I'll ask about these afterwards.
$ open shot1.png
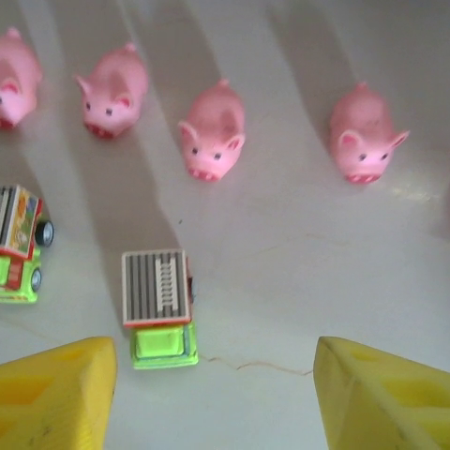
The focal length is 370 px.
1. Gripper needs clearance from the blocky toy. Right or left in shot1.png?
right
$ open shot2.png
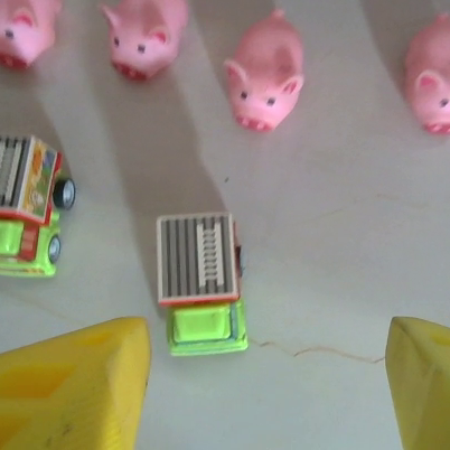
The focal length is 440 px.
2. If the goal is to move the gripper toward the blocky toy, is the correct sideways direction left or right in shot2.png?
left
